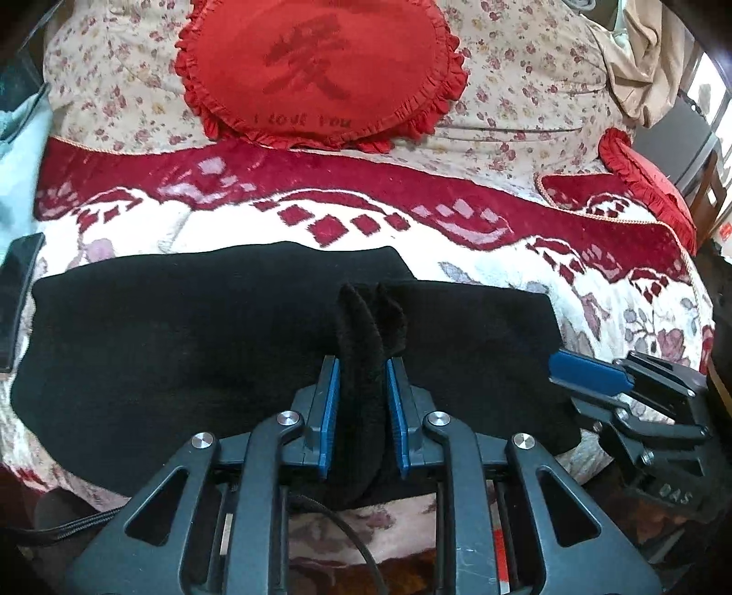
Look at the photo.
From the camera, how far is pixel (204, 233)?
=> 0.188 m
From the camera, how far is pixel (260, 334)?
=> 0.130 m
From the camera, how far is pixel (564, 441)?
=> 0.138 m
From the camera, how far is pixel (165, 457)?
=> 0.092 m
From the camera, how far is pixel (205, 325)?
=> 0.125 m
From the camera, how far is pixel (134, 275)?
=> 0.121 m
